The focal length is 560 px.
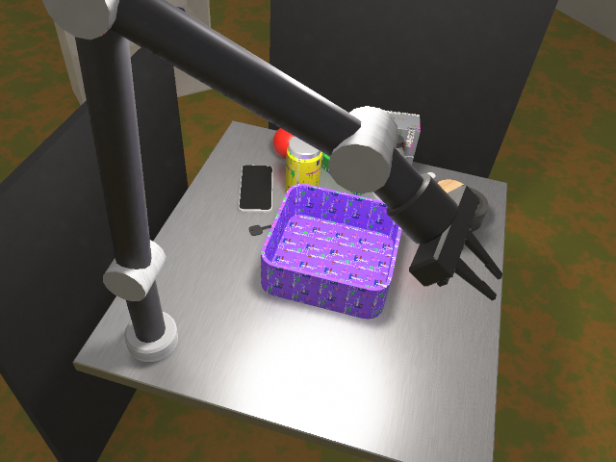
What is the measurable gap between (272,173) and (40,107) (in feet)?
5.971

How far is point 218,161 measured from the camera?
132.7 centimetres

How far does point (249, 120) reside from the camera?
265.3 cm

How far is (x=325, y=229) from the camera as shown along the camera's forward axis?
119.0 cm

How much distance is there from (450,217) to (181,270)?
24.84 inches

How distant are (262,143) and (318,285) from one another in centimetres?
50.8

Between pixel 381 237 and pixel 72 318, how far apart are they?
2.269 ft

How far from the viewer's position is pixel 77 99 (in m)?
2.680

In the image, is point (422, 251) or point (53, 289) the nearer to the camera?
point (422, 251)

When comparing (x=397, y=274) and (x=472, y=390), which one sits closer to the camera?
(x=472, y=390)

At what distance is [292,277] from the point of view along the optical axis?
1.011m

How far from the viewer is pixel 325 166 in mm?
1318

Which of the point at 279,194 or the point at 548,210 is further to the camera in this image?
the point at 548,210

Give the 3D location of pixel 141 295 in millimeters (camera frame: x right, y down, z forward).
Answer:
(-244, 93, 815)

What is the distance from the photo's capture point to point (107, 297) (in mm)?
1349

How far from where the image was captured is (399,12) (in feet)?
4.806

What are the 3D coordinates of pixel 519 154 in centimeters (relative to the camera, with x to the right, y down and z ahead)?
(98.7, -35.8, 261.0)
